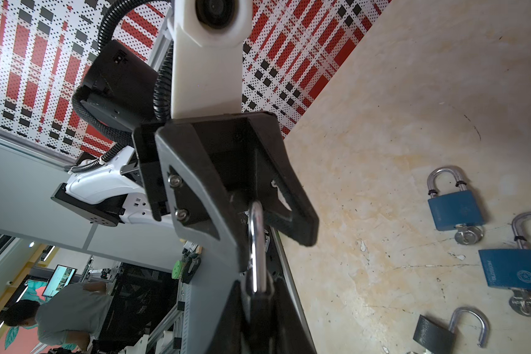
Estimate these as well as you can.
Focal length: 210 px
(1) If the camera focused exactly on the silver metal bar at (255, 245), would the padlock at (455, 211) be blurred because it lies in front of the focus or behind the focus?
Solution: behind the focus
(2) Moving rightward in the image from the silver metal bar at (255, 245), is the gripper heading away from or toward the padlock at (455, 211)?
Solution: toward
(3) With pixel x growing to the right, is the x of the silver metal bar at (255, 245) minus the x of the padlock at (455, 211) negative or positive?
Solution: negative
